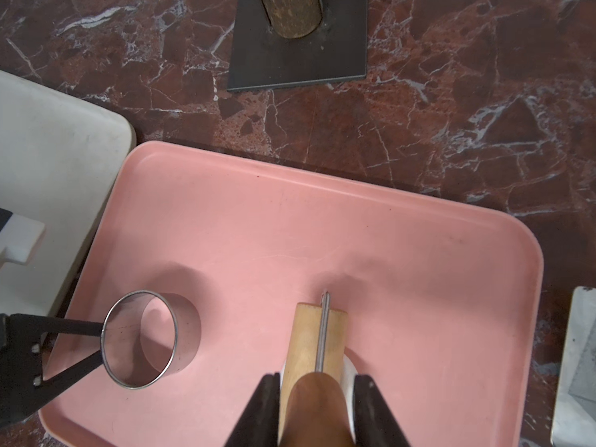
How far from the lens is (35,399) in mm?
197

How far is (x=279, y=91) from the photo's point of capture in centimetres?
27.9

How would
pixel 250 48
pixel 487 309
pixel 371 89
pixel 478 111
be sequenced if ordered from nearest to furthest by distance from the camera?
1. pixel 487 309
2. pixel 478 111
3. pixel 371 89
4. pixel 250 48

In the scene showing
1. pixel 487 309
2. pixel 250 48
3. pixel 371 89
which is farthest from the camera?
pixel 250 48

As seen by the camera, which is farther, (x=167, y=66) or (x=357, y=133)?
(x=167, y=66)

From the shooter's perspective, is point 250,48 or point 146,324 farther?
point 250,48

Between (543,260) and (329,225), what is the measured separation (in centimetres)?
15.6

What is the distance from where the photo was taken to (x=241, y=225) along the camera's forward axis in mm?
255

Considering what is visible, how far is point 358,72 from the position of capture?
0.257 metres

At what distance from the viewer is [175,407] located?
0.774 ft

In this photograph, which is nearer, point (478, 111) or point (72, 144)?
point (478, 111)

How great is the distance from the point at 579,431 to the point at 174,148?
385 millimetres

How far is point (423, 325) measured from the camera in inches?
7.80

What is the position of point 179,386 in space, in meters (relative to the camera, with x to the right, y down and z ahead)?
(-0.103, 0.133, 0.239)

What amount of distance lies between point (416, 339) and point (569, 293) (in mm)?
112

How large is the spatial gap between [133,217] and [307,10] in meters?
0.254

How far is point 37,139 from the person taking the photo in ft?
1.147

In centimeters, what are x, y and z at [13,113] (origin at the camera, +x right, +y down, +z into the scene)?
(-35.9, -13.0, 37.0)

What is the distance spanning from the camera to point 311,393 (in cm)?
8.1

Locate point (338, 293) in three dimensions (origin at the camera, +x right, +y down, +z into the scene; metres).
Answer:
(0.034, 0.054, 0.220)

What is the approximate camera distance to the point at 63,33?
1.265ft

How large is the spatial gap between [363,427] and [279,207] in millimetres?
199

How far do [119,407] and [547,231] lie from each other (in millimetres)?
384
